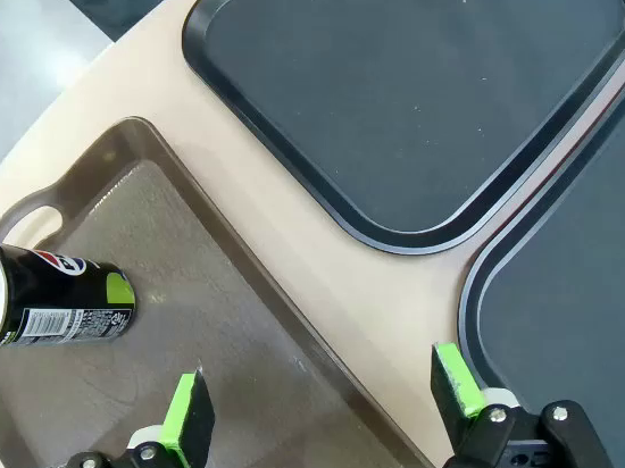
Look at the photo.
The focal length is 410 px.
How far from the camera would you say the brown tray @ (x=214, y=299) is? About 248mm
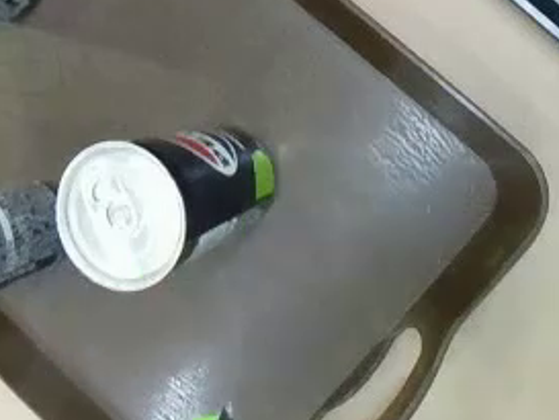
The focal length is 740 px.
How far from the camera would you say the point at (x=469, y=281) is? About 337mm
